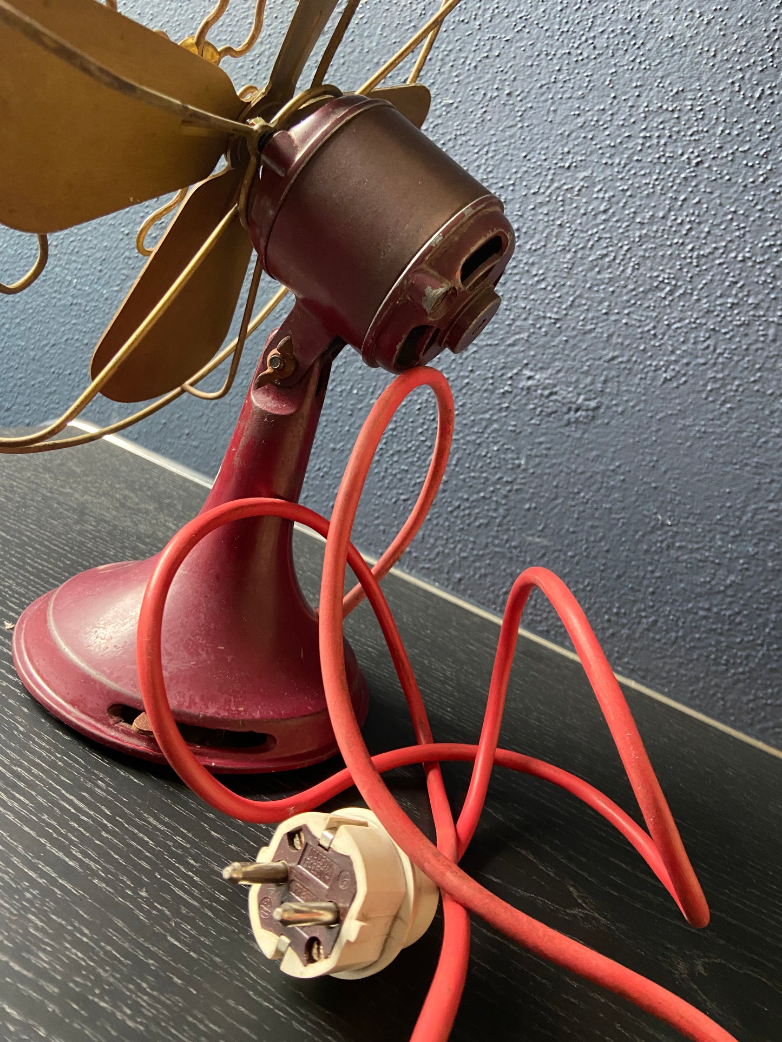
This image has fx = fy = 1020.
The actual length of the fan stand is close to 6.0 inches.
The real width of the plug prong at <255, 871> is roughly 0.2 inches.
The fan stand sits 13.6 inches from the camera.
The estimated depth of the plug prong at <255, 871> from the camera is 10.1 inches.
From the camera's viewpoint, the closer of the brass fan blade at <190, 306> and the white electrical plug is the white electrical plug.
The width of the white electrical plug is 1.7 inches.
